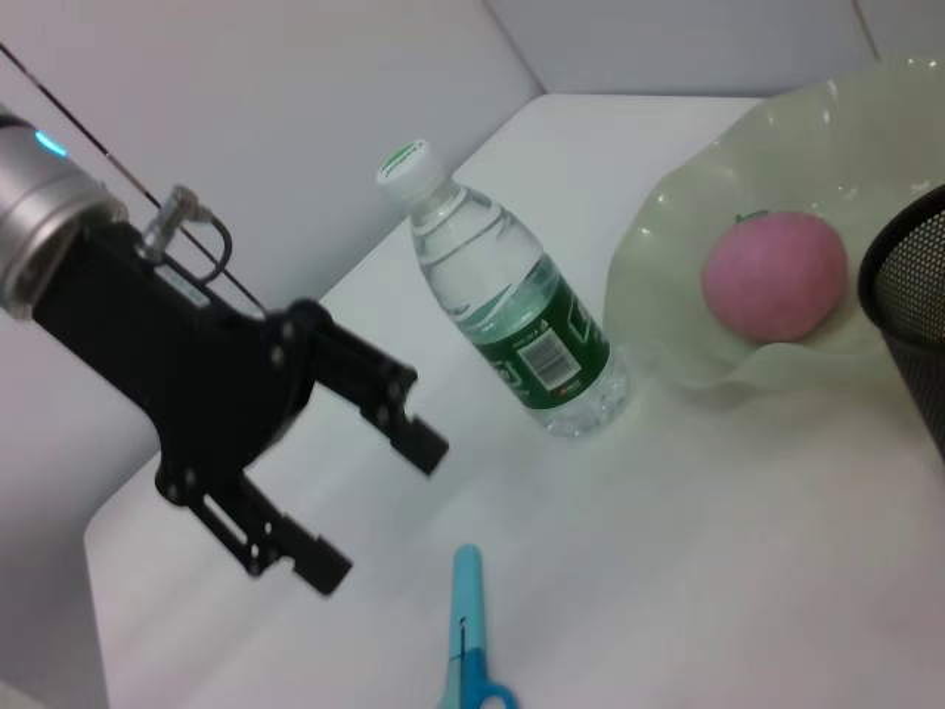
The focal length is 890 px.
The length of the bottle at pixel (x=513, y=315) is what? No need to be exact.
18 cm
